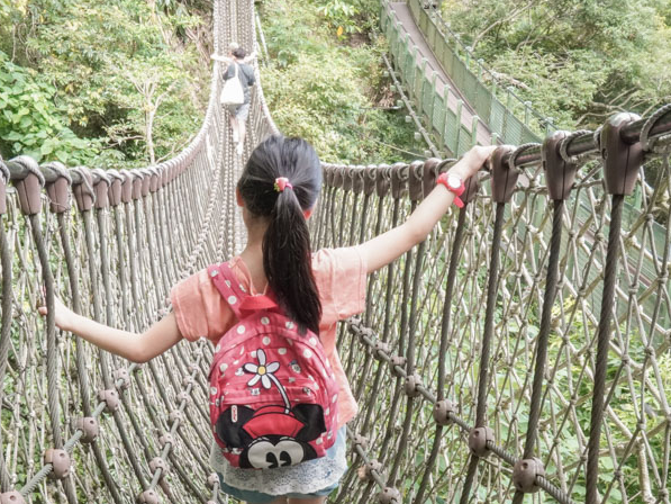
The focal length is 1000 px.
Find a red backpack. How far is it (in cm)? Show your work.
Pixel: (268, 385)
Edges: (224, 263), (289, 466)
Apparent size = sqrt((289 - 224)^2 + (466 - 263)^2) = 213 px
Real size: about 44.8 cm
Distance = focal length * real size / apparent size = 1000 * 44.8 / 213 = 210.3 cm
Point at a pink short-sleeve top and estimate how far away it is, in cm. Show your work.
Pixel: (331, 295)
Edges: (169, 300), (363, 309)
Apparent size = sqrt((363 - 169)^2 + (309 - 300)^2) = 194 px
Real size: about 42.4 cm
Distance = focal length * real size / apparent size = 1000 * 42.4 / 194 = 218.6 cm
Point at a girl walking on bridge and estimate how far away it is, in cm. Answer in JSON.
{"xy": [280, 368], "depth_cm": 209.8}
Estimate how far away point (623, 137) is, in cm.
172.4
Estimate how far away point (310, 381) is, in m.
2.10
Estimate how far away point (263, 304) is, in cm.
211.4
